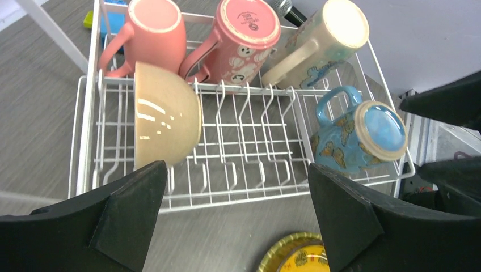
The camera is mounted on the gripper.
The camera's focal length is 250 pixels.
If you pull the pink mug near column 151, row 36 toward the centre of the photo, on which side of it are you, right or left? Right.
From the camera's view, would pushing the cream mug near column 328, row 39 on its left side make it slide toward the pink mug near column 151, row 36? No.
